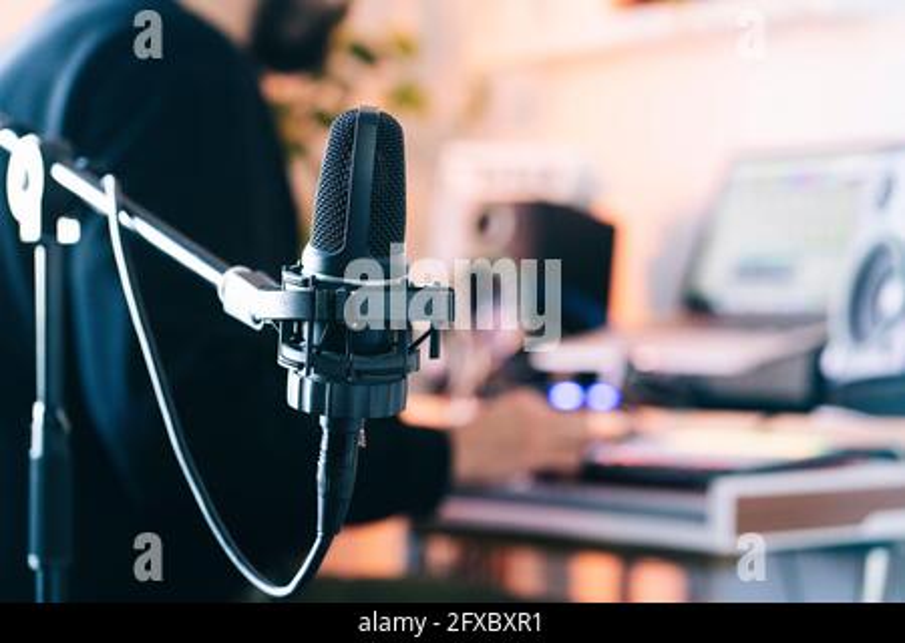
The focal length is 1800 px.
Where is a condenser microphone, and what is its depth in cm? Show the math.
Pixel: (336, 276)
Edges: (344, 416), (365, 107)
Apparent size = √((365 − 344)² + (416 − 107)²) = 310 px
Actual size ≈ 16.6 cm
Depth = focal length × actual size / apparent size = 1800 × 16.6 / 310 = 96.4 cm
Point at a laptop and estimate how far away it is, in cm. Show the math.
Pixel: (769, 262)
Edges: (670, 372), (881, 149)
Apparent size = √((881 − 670)² + (372 − 149)²) = 307 px
Actual size ≈ 35.0 cm
Depth = focal length × actual size / apparent size = 1800 × 35.0 / 307 = 205.2 cm
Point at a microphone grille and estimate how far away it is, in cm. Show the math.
Pixel: (381, 189)
Edges: (338, 252), (381, 113)
Apparent size = √((381 − 338)² + (252 − 113)²) = 145 px
Actual size ≈ 7.8 cm
Depth = focal length × actual size / apparent size = 1800 × 7.8 / 145 = 96.8 cm
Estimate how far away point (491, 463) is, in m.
1.82
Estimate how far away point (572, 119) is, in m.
2.53
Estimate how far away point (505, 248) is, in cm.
212.0
